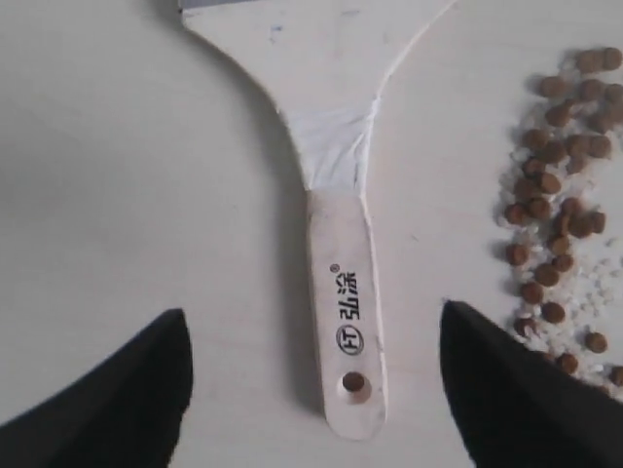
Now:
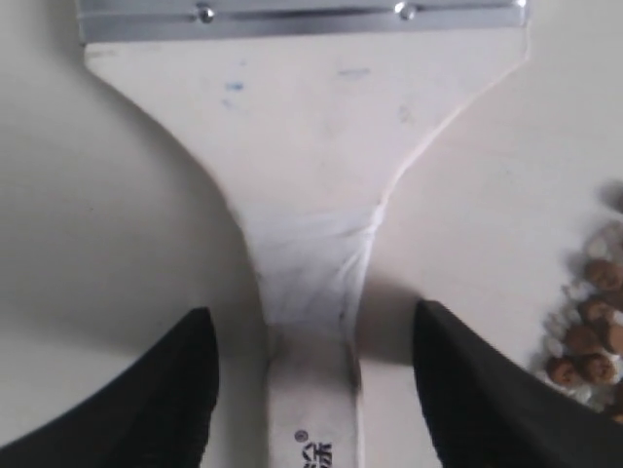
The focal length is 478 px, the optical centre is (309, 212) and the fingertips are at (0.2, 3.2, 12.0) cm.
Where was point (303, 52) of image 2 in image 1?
[318, 3]
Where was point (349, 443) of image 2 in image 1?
[368, 272]
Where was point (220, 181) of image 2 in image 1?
[270, 92]
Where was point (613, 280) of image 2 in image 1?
[541, 142]
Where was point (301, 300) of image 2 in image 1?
[327, 170]
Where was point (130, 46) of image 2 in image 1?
[210, 8]
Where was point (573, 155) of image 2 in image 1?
[506, 60]
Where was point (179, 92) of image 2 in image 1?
[242, 35]
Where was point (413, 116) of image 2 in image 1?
[390, 36]
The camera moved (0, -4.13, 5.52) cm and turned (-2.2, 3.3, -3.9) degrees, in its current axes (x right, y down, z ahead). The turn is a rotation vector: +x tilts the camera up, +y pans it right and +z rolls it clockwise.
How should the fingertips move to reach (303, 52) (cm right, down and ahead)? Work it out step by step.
Same point in image 1: (318, 3)
Lens distortion: small
Corrected for the turn = (318, 3) rotated by (2.2, -3.3, 3.9) degrees = (305, -19)
Parallax in y = -19 - 52 = -71 px
Pixels from centre = -19 - 212 = -231 px
Depth = (focal length × move down - pixels from centre × move ahead) / parallax = (478 × (-4.13) - (-231) × 5.52) / (-71) = (-1974.14 - (-1275.12)) / (-71) = -699.02 / (-71) = 9.8 cm
Right of the camera = (x - centre x) × depth / focal length = (303 - 309) × 9.8 / 478 = -0.1 cm
Down from the camera = (y - centre y) × depth / focal length = (52 - 212) × 9.8 / 478 = -3.3 cm
From the fingertips = (right, down, depth) - fingertips = (-0.1, -3.3, 9.8) - (0.2, 3.2, 12.0) = (-0.3, -6.5, -2.2) cm
Would the fingertips close on that exact spot? no
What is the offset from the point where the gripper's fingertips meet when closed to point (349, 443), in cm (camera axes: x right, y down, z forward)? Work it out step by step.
Same point in image 1: (368, 272)
Lens distortion: small
Corrected for the turn = (368, 272) rotated by (2.2, -3.3, 3.9) degrees = (336, 256)
Parallax in y = 256 - 443 = -187 px
Pixels from centre = 256 - 212 = 44 px
Depth = (focal length × move down - pixels from centre × move ahead) / parallax = (478 × (-4.13) - 44 × 5.52) / (-187) = (-1974.14 - 242.88) / (-187) = -2217.02 / (-187) = 11.9 cm
Right of the camera = (x - centre x) × depth / focal length = (349 - 309) × 11.9 / 478 = 1.0 cm
Down from the camera = (y - centre y) × depth / focal length = (443 - 212) × 11.9 / 478 = 5.8 cm
From the fingertips = (right, down, depth) - fingertips = (1.0, 5.8, 11.9) - (0.2, 3.2, 12.0) = (0.8, 2.6, -0.1) cm
Would the fingertips close on that exact spot? no
